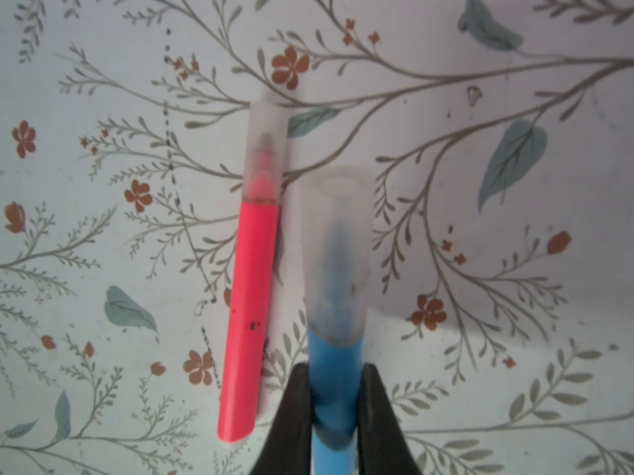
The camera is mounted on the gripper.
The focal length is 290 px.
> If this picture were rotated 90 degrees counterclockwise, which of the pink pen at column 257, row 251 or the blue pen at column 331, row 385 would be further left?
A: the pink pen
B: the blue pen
A: the pink pen
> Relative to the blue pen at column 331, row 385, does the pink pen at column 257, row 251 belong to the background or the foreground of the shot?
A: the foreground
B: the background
B: the background
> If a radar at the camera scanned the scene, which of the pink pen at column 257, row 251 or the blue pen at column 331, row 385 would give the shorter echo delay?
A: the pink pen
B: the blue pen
B: the blue pen
